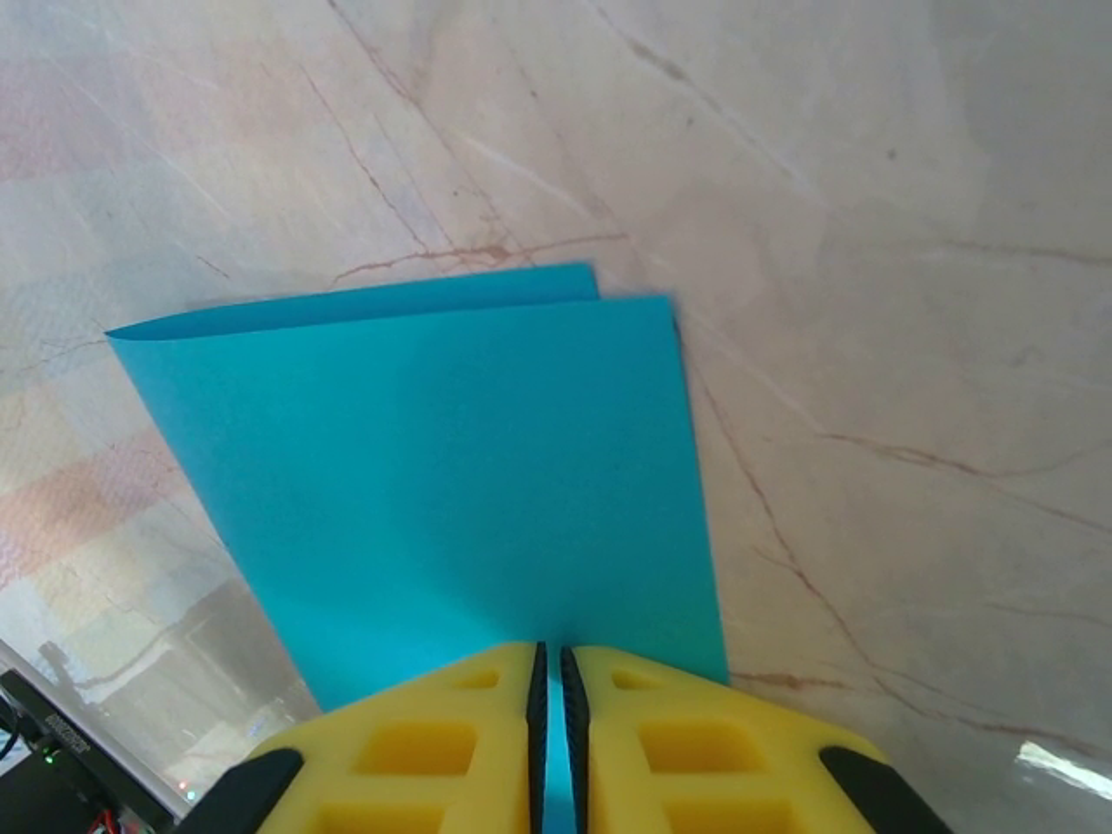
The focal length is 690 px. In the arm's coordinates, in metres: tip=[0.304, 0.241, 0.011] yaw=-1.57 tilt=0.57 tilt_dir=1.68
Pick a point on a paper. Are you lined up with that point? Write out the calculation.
Paper: pixel (436, 471)
Where the gripper would land: (559, 675)
Error right in the image ≈ -0.016 m
Error up in the image ≈ 0.029 m
Image right, in the arm's axes = (cos(yaw), sin(yaw)) = (cos(-1.57), sin(-1.57)) = (0.001, -1.000)
Image up, in the arm's axes = (-sin(yaw), cos(yaw)) = (1.000, 0.001)
Move = error right × image right + error up × image up = -0.016 × (0.001, -1.000) + 0.029 × (1.000, 0.001) = (0.029, 0.016) m
Target = tip + move = (0.304, 0.241) + (0.029, 0.016) = (0.333, 0.257) m
Length of the move = √(0.029² + 0.016²) = 0.033 m
Lined up (within 0.02 m)? 0.033 ≥ 0.02, so no
